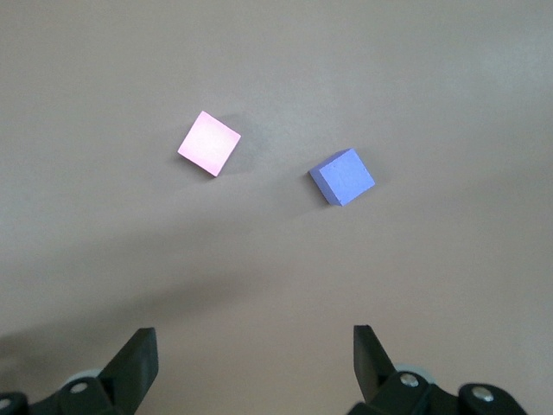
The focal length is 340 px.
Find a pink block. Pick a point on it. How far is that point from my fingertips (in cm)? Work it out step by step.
Where the fingertips would meet: at (256, 330), depth ≈ 16.4 cm
Pink block: at (210, 142), depth ≈ 43.1 cm
Ahead = object depth − fingertip depth = 43.1 − 16.4 = 26.7 cm
Right of the fingertips ≈ -7.7 cm
Down from the fingertips ≈ -14.6 cm
Straight-line distance = √(ahead² + right² + down²) = √(26.7² + (-7.7)² + (-14.6)²) = 31.4 cm
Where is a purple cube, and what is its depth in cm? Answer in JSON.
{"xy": [342, 177], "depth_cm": 46.2}
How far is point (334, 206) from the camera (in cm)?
52.6
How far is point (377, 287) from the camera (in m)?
0.551
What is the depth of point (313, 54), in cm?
49.8
